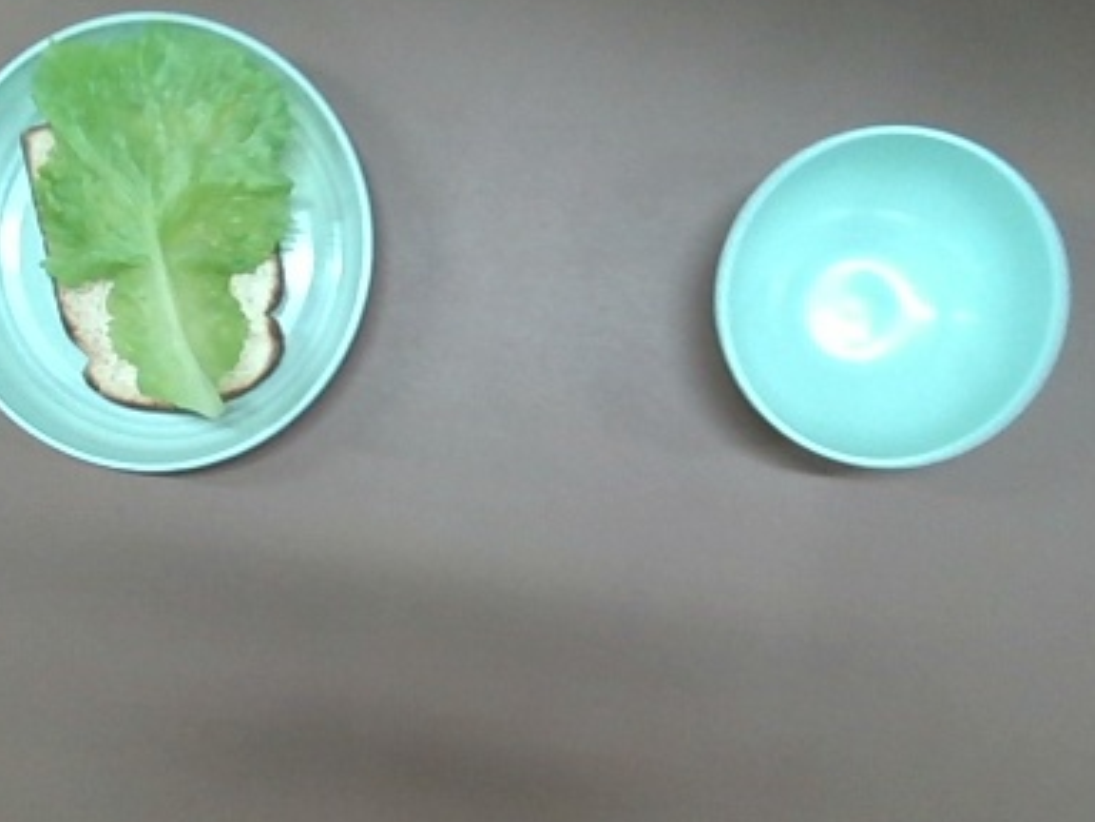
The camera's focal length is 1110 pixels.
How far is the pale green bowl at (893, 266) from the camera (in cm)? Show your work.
Real size: about 13.5 cm
Edge pixels: (717, 296), (1067, 296)
Apparent size = 1067 - 717 = 350 px
Distance = focal length * real size / apparent size = 1110 * 13.5 / 350 = 42.8 cm
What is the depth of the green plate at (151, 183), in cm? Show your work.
Real size: about 20.0 cm
Edge pixels: (151, 12), (151, 472)
Apparent size = 472 - 12 = 460 px
Distance = focal length * real size / apparent size = 1110 * 20.0 / 460 = 48.3 cm
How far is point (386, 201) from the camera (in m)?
0.502
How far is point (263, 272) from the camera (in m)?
0.494
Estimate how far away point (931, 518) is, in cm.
49.6
